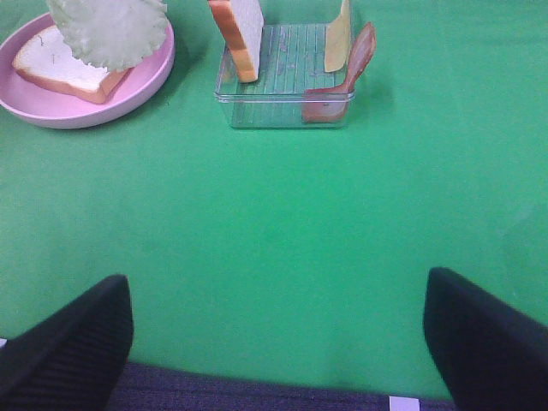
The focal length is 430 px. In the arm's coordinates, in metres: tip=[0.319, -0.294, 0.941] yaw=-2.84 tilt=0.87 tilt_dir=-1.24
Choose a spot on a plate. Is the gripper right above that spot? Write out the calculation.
Plate: pixel (43, 107)
Going straight down, the gripper lands at: (279, 377)
Gap right in the image ≈ -0.251 m
Gap up in the image ≈ 0.275 m
Image right, in the arm's axes = (cos(yaw), sin(yaw)) = (cos(-2.84), sin(-2.84)) = (-0.955, -0.297)
Image up, in the arm's axes = (-sin(yaw), cos(yaw)) = (0.297, -0.955)
Move = gap right × image right + gap up × image up = -0.251 × (-0.955, -0.297) + 0.275 × (0.297, -0.955) = (0.321, -0.188) m
Target = tip + move = (0.319, -0.294) + (0.321, -0.188) = (0.640, -0.482) m
Length of the move = √(0.321² + (-0.188)²) = 0.372 m
Lined up (within 0.02 m)? 0.372 ≥ 0.02, so no
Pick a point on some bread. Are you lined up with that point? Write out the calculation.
Bread: pixel (238, 17)
Going straight down, the gripper lands at: (279, 377)
Gap right in the image ≈ -0.035 m
Gap up in the image ≈ 0.319 m
Image right, in the arm's axes = (cos(yaw), sin(yaw)) = (cos(-2.84), sin(-2.84)) = (-0.955, -0.297)
Image up, in the arm's axes = (-sin(yaw), cos(yaw)) = (0.297, -0.955)
Move = gap right × image right + gap up × image up = -0.035 × (-0.955, -0.297) + 0.319 × (0.297, -0.955) = (0.128, -0.294) m
Target = tip + move = (0.319, -0.294) + (0.128, -0.294) = (0.447, -0.588) m
Length of the move = √(0.128² + (-0.294)²) = 0.321 m
Lined up (within 0.02 m)? 0.321 ≥ 0.02, so no
